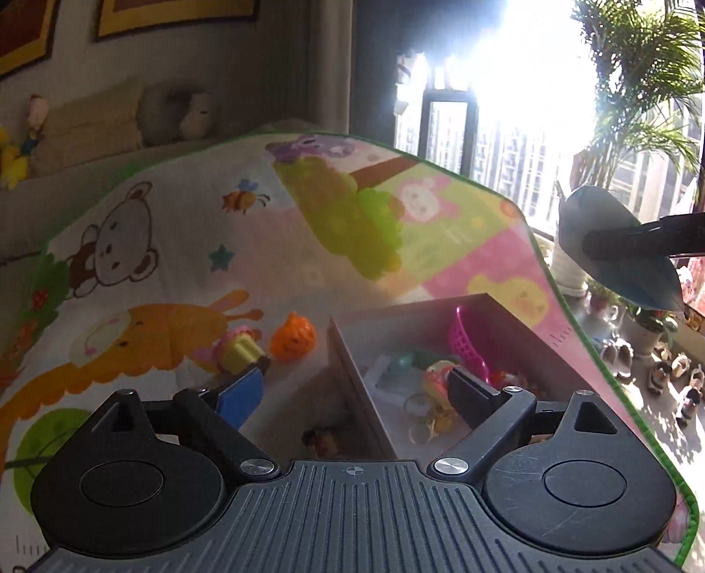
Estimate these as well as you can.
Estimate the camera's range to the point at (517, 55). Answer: 160.0 cm
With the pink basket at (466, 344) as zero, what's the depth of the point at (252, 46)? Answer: 68.5 cm
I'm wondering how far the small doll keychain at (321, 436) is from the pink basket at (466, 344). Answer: 17.5 cm
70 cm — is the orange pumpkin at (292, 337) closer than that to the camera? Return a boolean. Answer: true
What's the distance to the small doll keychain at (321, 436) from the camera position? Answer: 24.5 cm
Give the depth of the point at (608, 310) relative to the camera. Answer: 142.3 cm
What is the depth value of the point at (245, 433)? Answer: 26.7 cm
